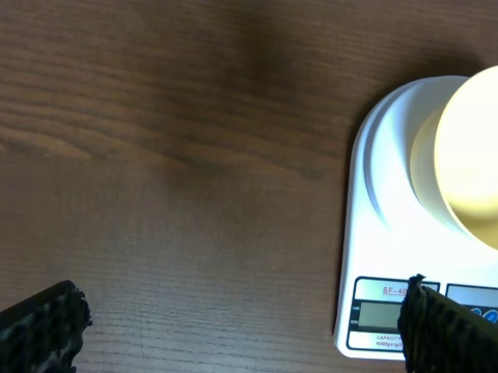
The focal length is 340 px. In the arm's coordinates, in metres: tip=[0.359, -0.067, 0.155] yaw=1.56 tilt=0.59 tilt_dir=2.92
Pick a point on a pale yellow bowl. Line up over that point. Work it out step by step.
Pale yellow bowl: at (493, 151)
Where the gripper would land: (214, 256)
Error right in the image ≈ 0.197 m
Error up in the image ≈ 0.078 m
Image right, in the arm's axes = (cos(yaw), sin(yaw)) = (cos(1.56), sin(1.56)) = (0.011, 1.000)
Image up, in the arm's axes = (-sin(yaw), cos(yaw)) = (-1.000, 0.011)
Move = error right · image right + error up · image up = 0.197 · (0.011, 1.000) + 0.078 · (-1.000, 0.011) = (-0.076, 0.198) m
Goal = tip + move = (0.359, -0.067) + (-0.076, 0.198) = (0.283, 0.131) m
Distance to move = √((-0.076)² + 0.198²) = 0.212 m
Lined up to begin with (within 0.02 m)? 0.212 ≥ 0.02, so no
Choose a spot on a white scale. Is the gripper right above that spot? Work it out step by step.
White scale: at (400, 245)
Where the gripper would land: (214, 256)
Error right in the image ≈ 0.136 m
Error up in the image ≈ 0.010 m
Image right, in the arm's axes = (cos(yaw), sin(yaw)) = (cos(1.56), sin(1.56)) = (0.011, 1.000)
Image up, in the arm's axes = (-sin(yaw), cos(yaw)) = (-1.000, 0.011)
Move = error right · image right + error up · image up = 0.136 · (0.011, 1.000) + 0.010 · (-1.000, 0.011) = (-0.009, 0.136) m
Goal = tip + move = (0.359, -0.067) + (-0.009, 0.136) = (0.350, 0.069) m
Distance to move = √((-0.009)² + 0.136²) = 0.136 m
Lined up (within 0.02 m)? 0.136 ≥ 0.02, so no
